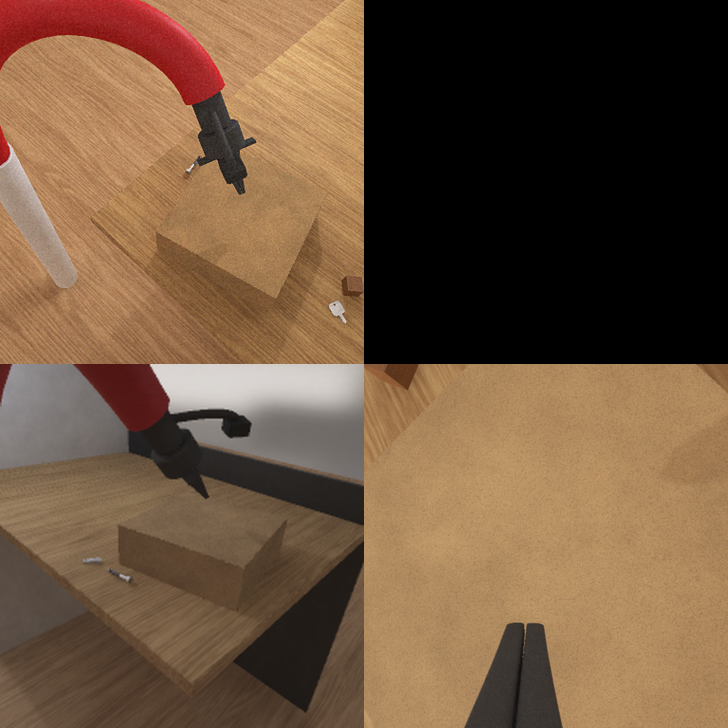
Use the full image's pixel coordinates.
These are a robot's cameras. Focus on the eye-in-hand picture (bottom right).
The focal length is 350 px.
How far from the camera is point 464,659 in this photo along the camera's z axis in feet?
0.633

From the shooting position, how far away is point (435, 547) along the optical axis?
203 mm

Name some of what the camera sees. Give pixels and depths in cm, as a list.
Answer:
- box (572,545): 18.2 cm

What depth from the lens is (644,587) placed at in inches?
6.72

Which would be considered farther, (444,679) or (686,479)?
(444,679)

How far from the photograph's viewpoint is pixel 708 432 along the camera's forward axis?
168 mm

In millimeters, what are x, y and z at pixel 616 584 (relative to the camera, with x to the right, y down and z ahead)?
(35, 19, 174)

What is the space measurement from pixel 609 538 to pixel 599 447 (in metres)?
0.048

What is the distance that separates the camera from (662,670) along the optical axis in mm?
166

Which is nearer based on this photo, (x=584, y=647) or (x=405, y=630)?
(x=584, y=647)

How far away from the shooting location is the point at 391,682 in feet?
0.669

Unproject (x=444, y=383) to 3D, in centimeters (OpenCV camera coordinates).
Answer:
(-9.0, -14.4, 31.4)

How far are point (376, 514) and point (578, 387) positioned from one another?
13.9cm

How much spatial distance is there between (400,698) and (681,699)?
0.496 ft

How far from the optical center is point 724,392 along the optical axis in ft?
0.549

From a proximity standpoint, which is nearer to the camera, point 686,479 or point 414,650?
point 686,479

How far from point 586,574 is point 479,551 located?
6.1 cm

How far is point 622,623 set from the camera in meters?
0.172
